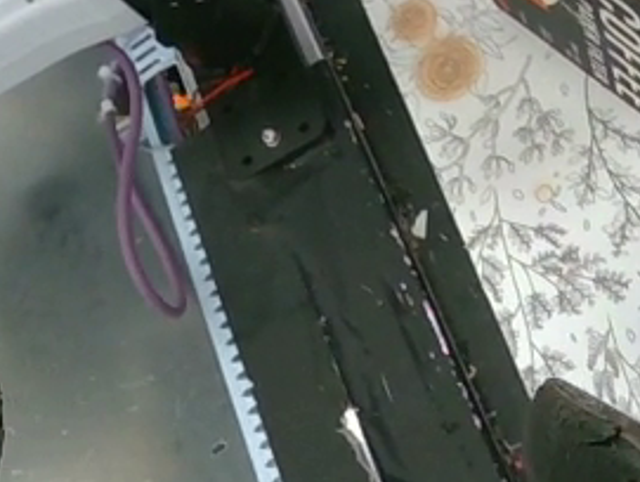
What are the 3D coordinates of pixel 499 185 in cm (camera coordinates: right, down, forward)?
(9.6, -2.9, 50.5)

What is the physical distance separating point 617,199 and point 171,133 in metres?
0.282

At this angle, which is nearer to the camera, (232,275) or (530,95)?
(530,95)

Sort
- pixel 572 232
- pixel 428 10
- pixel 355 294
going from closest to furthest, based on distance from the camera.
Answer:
pixel 572 232 < pixel 355 294 < pixel 428 10

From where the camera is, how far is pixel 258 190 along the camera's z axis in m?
0.561

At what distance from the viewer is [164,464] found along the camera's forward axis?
0.537 m

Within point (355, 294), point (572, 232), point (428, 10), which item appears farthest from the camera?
point (428, 10)

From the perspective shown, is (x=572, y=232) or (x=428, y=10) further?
(x=428, y=10)

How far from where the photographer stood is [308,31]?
580mm

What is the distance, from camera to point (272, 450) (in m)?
0.512

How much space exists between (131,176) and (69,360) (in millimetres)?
125

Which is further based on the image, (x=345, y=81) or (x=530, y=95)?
(x=345, y=81)

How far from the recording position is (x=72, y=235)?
61.3 cm

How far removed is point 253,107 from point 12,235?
0.199m

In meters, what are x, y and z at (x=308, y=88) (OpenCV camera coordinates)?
(-0.008, -0.091, 0.560)

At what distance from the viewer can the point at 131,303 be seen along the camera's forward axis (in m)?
0.578

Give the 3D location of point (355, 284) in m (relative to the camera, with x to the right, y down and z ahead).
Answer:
(0.019, 0.025, 0.520)

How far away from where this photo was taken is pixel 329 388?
50.8 cm

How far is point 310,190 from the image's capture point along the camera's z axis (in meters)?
0.547

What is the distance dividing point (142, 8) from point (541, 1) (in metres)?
0.207

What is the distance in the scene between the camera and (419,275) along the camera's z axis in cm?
51.4

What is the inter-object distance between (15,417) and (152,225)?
15.7 cm

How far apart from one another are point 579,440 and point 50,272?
0.532 m
